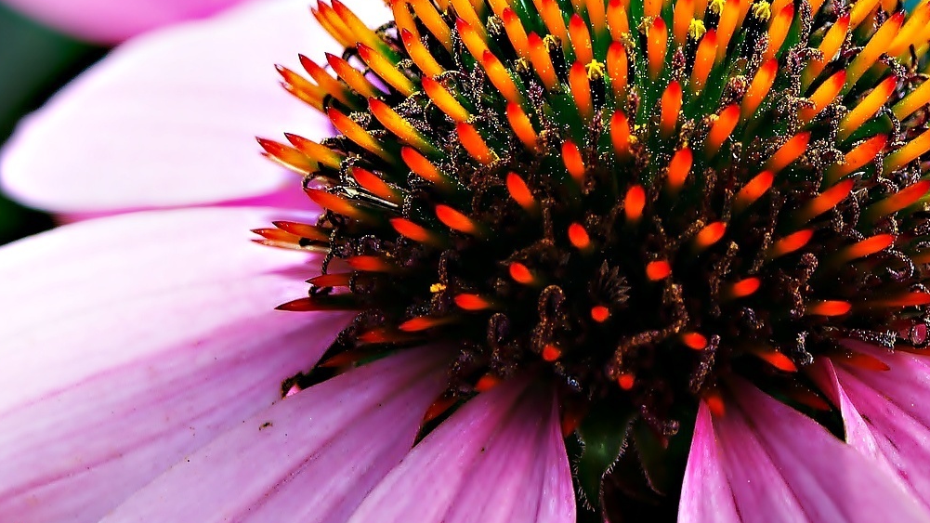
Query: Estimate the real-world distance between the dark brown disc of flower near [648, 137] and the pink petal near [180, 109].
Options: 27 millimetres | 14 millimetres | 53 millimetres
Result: 27 millimetres
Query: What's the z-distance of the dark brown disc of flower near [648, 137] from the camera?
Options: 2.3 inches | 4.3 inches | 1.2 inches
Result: 4.3 inches
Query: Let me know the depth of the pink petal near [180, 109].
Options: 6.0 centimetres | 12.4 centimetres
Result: 12.4 centimetres
